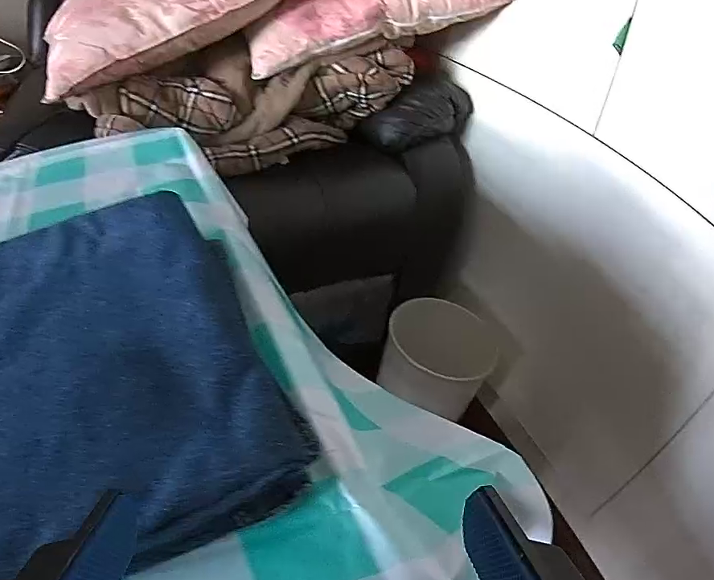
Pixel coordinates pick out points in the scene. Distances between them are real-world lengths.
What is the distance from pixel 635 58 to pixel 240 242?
664 millimetres

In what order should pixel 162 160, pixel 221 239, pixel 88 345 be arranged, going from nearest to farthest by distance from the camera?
pixel 88 345 < pixel 221 239 < pixel 162 160

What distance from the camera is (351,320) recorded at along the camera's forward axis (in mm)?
992

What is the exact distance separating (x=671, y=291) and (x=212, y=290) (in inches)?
26.76

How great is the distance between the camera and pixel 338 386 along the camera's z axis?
1.315 feet

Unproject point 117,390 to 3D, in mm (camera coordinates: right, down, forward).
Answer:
(-122, 49, 230)

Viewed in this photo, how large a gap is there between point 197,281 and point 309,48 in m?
0.602

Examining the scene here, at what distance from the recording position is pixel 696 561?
1.992ft

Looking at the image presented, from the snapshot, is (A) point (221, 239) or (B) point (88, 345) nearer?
(B) point (88, 345)

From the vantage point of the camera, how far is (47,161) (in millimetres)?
473

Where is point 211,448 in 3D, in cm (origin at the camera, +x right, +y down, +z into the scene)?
(-6.8, 7.4, 21.9)

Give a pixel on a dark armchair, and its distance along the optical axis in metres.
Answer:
(348, 214), 0.846 metres

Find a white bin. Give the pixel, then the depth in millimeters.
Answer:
(441,354), 1024 millimeters

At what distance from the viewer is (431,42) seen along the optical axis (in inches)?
39.08

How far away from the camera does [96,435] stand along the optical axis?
0.687ft

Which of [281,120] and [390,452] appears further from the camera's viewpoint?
[281,120]

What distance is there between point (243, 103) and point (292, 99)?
8.0 centimetres

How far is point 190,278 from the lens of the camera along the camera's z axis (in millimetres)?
288

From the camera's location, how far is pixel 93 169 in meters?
0.462
